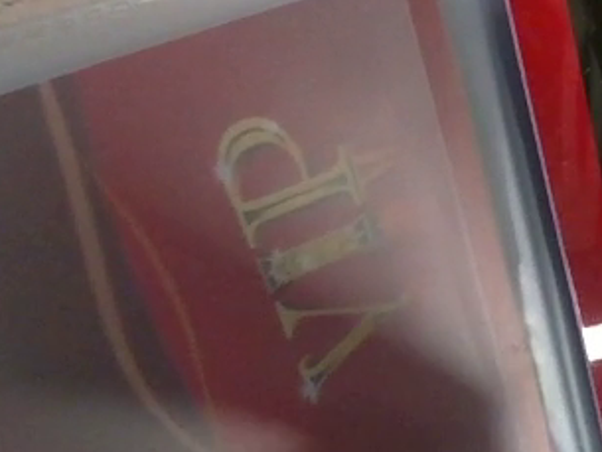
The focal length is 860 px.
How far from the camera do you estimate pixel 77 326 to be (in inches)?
3.18

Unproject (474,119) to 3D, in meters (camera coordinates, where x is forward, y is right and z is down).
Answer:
(0.083, 0.017, -0.010)

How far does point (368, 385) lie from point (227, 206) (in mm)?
24

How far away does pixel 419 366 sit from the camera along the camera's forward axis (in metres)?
0.091

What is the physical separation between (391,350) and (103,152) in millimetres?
34

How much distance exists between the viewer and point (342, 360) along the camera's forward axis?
0.088m

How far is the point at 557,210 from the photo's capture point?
0.284ft

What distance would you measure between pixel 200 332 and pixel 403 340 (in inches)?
0.80

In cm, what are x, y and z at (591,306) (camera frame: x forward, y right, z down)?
(9.2, 3.2, 0.9)

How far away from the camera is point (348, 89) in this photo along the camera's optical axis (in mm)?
80

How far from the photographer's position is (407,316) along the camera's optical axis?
88 millimetres

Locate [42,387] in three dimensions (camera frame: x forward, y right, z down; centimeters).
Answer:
(8.2, -2.2, 1.4)

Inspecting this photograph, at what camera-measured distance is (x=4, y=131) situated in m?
0.075

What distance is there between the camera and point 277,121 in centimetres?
7.9

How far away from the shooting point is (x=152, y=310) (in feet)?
0.269

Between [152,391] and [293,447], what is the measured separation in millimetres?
16
